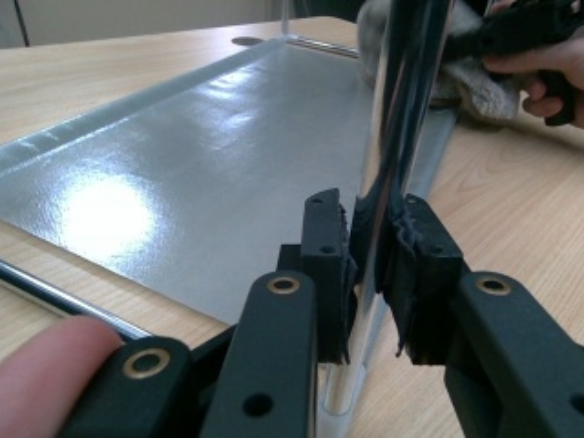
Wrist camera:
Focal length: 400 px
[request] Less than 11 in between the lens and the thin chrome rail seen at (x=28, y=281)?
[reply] Yes.
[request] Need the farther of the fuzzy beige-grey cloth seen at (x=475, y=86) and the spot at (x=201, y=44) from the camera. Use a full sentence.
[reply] Depth comparison of the fuzzy beige-grey cloth seen at (x=475, y=86) and the spot at (x=201, y=44): the farther is the spot at (x=201, y=44).
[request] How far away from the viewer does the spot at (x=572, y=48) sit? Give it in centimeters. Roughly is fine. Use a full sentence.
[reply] The spot at (x=572, y=48) appears at a camera distance of 29 cm.
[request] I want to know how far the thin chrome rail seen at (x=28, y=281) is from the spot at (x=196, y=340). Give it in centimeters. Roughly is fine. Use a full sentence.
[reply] The direct distance between the thin chrome rail seen at (x=28, y=281) and the spot at (x=196, y=340) works out to 9 cm.
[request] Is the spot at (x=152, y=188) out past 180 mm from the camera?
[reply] Yes.
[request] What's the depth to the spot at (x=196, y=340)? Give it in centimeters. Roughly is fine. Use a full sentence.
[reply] The distance between the lens and the spot at (x=196, y=340) is 18 cm.
